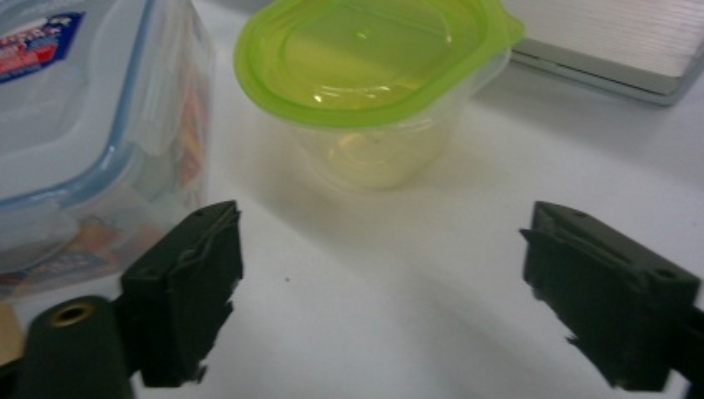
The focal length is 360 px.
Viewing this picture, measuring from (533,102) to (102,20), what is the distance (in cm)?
21.9

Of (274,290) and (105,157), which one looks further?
(274,290)

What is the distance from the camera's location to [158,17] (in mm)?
177

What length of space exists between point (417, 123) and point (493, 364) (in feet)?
0.391

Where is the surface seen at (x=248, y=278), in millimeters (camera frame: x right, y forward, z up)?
(-46, 162, -36)

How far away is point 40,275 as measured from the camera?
153 mm

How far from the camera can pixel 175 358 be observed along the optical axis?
0.216 ft

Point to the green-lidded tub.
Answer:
(374, 75)

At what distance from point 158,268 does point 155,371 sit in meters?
0.020

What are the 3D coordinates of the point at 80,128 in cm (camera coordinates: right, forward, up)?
(-10.1, 13.4, 2.6)

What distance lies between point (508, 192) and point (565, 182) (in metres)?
0.025

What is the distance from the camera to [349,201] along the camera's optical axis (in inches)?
6.83

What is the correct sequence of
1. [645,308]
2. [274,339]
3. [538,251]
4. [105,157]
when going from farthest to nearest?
1. [274,339]
2. [105,157]
3. [538,251]
4. [645,308]

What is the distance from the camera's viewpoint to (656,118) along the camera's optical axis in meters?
0.167

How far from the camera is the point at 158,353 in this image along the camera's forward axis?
0.215 feet

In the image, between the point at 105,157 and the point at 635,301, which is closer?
the point at 635,301

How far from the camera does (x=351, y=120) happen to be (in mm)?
128

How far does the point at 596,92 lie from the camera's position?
18.2 cm
